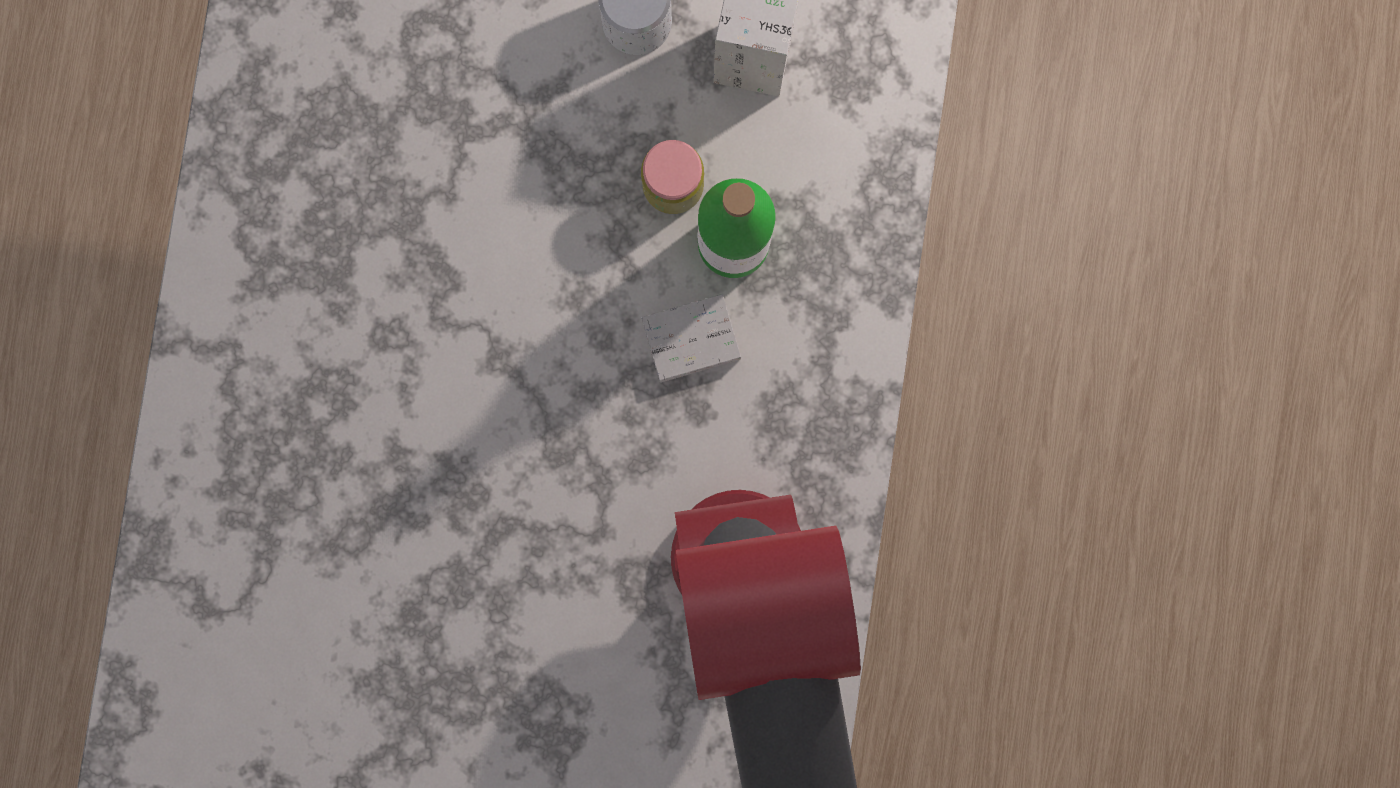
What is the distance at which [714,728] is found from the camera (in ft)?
8.11

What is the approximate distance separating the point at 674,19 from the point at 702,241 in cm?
29.4

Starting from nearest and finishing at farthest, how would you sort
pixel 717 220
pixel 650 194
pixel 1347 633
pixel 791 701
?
pixel 791 701, pixel 717 220, pixel 650 194, pixel 1347 633

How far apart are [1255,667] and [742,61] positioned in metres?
1.41

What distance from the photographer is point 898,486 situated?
11.017 ft

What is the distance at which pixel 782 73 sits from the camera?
240.1 cm

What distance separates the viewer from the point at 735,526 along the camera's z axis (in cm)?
215.3

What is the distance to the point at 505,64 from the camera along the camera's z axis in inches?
99.27

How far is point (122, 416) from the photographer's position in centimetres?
336.3

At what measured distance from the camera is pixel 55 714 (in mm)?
3332

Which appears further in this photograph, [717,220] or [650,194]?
[650,194]

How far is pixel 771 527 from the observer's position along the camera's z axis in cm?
229.0

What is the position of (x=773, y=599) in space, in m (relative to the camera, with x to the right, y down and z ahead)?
(0.051, 0.142, 1.641)

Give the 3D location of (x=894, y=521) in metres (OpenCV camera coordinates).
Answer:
(0.275, 0.180, 3.355)

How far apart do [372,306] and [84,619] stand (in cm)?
107.0

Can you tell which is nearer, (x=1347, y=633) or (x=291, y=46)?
(x=291, y=46)

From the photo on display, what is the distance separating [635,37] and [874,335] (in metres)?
0.40
